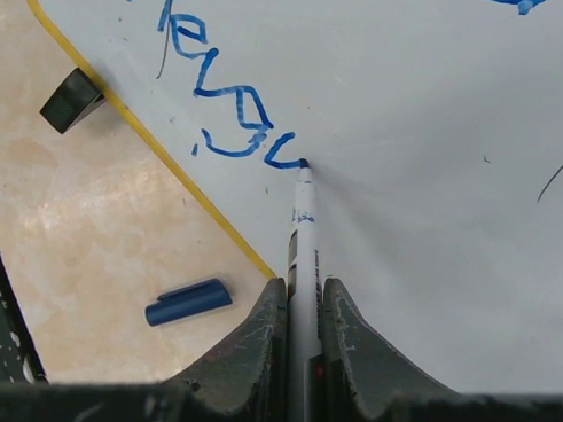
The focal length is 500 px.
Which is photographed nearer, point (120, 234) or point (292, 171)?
point (292, 171)

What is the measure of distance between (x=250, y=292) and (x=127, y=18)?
0.455 feet

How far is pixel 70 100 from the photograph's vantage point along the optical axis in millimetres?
212

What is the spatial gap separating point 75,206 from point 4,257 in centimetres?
4.3

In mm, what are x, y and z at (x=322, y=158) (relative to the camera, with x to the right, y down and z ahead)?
(15, -19, 180)

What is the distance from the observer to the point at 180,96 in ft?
0.658

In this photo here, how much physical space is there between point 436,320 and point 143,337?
14.9 centimetres

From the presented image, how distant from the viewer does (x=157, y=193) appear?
254 mm

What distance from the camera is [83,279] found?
256 mm

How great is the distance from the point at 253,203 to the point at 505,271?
103mm

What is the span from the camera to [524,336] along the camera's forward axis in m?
0.172

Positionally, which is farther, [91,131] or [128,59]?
[91,131]

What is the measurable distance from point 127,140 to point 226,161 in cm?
7.2

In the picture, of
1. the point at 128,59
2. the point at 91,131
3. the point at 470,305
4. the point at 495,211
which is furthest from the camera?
the point at 91,131

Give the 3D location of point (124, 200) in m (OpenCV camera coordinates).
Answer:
(-0.078, -0.005, 0.254)

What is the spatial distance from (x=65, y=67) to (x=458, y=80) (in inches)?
7.60

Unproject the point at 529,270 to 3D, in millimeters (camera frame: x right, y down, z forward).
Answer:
(82, 20, 157)

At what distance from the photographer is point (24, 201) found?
0.253 meters

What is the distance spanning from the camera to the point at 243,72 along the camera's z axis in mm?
178

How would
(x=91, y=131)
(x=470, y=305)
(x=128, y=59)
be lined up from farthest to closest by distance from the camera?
(x=91, y=131) → (x=128, y=59) → (x=470, y=305)

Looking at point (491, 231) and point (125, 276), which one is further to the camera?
point (125, 276)

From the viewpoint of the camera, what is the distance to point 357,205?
183 millimetres

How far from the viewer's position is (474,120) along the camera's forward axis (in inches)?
5.57
